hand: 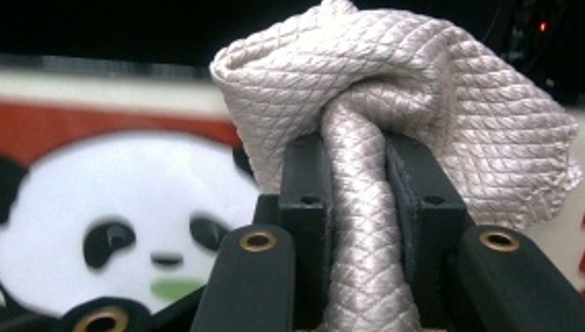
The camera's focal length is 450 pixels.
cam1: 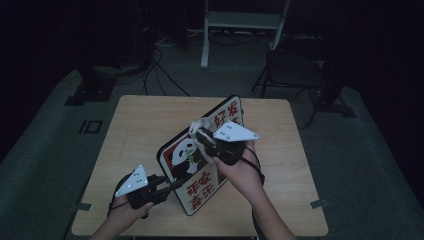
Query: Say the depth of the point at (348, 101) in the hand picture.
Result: ~9.1cm
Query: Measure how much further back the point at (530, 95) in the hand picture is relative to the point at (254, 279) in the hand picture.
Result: ~2.6cm
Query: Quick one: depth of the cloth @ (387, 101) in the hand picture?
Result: ~9.1cm
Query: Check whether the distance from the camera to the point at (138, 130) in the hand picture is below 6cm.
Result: no
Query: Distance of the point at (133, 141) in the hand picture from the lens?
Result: ~11.1cm
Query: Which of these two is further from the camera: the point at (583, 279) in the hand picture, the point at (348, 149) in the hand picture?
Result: the point at (583, 279) in the hand picture
